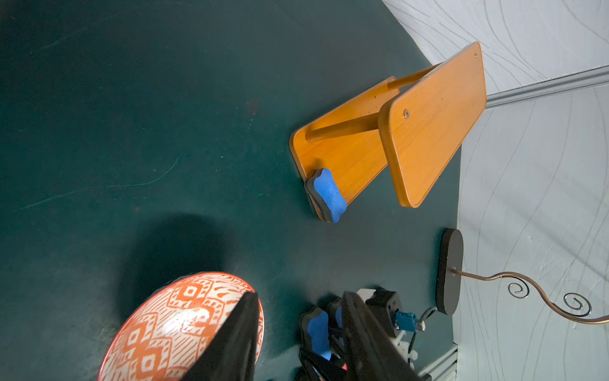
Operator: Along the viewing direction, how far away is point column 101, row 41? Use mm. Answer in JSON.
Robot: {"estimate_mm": 171}
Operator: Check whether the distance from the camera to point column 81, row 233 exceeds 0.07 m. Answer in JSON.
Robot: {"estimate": true}
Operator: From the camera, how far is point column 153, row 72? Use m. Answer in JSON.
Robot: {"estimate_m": 0.192}
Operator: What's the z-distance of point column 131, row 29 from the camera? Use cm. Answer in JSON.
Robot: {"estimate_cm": 18.2}
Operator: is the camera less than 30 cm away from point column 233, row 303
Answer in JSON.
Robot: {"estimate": true}
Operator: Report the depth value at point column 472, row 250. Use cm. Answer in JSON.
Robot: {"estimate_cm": 65.1}
